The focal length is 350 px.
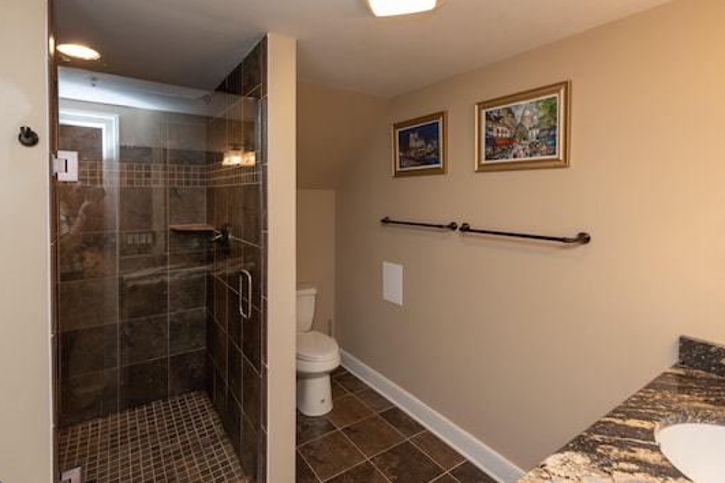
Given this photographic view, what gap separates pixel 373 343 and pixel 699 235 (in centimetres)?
207

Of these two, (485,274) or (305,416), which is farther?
(305,416)

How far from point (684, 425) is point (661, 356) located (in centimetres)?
48

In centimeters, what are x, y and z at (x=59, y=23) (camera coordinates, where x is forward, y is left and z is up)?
(133, 124, 89)

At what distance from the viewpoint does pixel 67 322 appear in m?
2.05

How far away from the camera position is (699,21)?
125cm

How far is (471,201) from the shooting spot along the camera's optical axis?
80.5 inches

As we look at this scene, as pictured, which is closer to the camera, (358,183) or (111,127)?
(111,127)

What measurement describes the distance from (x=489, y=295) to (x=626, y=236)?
707mm

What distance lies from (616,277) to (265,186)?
60.3 inches

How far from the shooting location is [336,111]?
241 centimetres

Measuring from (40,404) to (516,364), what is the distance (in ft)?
6.54

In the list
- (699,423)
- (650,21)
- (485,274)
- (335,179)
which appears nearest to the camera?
(699,423)

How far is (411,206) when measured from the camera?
7.97ft

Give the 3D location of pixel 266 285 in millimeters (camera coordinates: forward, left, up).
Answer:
(1582, 434, -195)

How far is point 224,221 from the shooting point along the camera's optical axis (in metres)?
2.10

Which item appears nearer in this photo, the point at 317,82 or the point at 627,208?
the point at 627,208

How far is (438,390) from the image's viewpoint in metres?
2.34

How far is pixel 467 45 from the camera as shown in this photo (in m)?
1.64

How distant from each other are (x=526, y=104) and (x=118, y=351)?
110 inches

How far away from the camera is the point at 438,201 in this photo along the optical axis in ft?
7.32

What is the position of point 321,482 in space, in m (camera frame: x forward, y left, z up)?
(1.92, 0.22, -1.25)

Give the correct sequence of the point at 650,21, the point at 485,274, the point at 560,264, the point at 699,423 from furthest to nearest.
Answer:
the point at 485,274
the point at 560,264
the point at 650,21
the point at 699,423
